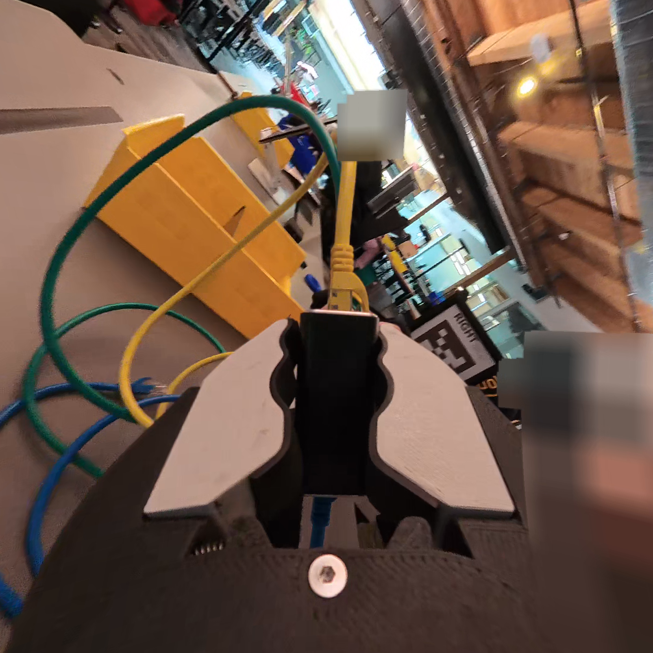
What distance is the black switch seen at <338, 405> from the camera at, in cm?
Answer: 11.2 cm
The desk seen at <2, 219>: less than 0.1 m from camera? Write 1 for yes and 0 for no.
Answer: 0
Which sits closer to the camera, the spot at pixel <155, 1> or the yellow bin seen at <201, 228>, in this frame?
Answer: the yellow bin seen at <201, 228>
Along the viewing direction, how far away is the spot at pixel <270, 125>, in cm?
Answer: 143.6 cm
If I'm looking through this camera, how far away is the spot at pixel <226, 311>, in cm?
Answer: 46.4 cm
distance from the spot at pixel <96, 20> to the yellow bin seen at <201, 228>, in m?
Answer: 3.434 m
